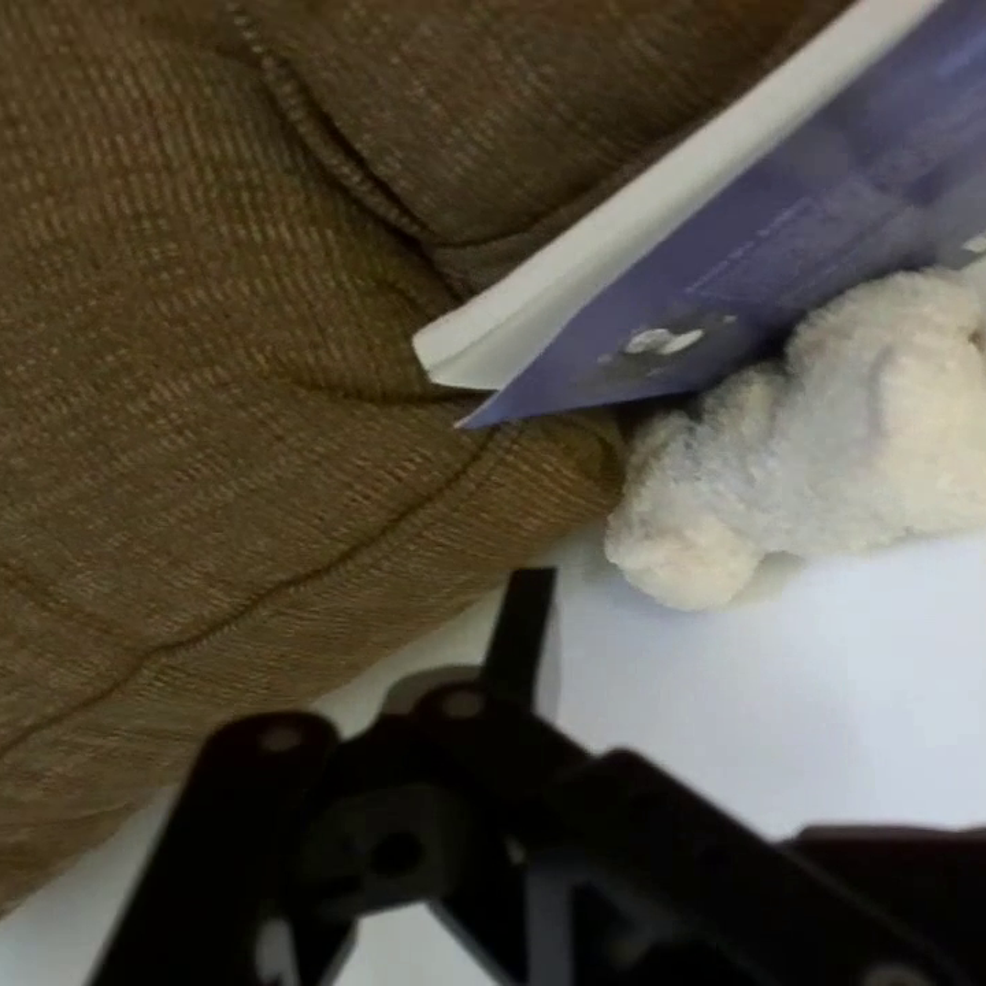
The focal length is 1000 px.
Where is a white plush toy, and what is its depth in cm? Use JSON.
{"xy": [848, 425], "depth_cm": 31.3}
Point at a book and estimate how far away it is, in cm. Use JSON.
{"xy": [848, 206], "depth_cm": 25.9}
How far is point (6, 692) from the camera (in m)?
0.352
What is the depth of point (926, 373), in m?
0.308
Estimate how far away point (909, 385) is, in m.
0.306
